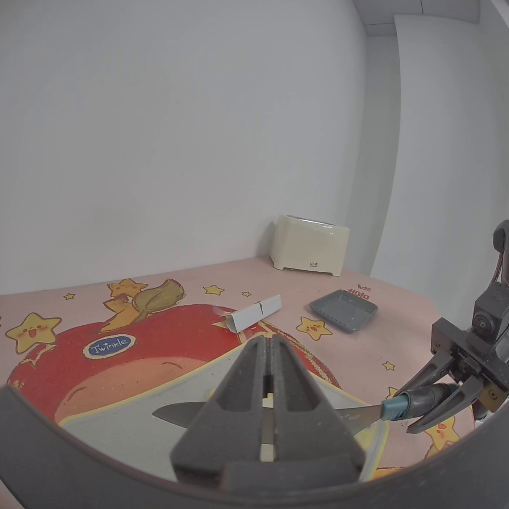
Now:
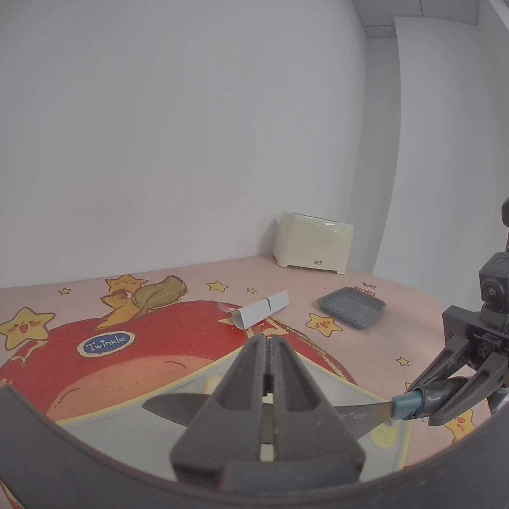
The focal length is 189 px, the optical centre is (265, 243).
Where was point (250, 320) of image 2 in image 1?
[242, 324]
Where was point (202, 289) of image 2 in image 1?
[199, 292]
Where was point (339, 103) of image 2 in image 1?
[338, 104]
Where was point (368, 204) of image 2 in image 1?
[367, 205]
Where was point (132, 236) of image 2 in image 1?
[132, 243]
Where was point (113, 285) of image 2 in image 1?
[115, 289]
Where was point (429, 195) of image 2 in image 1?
[428, 196]
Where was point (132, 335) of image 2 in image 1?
[132, 338]
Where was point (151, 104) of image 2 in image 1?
[147, 114]
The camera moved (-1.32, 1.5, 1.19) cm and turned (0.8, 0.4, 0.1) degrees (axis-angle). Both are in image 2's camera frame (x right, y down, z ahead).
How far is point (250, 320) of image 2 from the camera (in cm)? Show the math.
In image 1: (242, 324)
Lens distortion: small
Without the rotation = (242, 324) rotated by (-0.8, -0.4, -0.1) degrees = (241, 327)
Parallax in x = 241 − 250 = -9 px, too small to triangulate
Depth ≈ 22.9 cm
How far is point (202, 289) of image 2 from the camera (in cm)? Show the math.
In image 1: (199, 292)
Lens distortion: small
Without the rotation = (199, 292) rotated by (-0.8, -0.4, -0.1) degrees = (197, 295)
Parallax in y = 295 − 289 = 6 px, too small to triangulate
Depth ≈ 30.2 cm
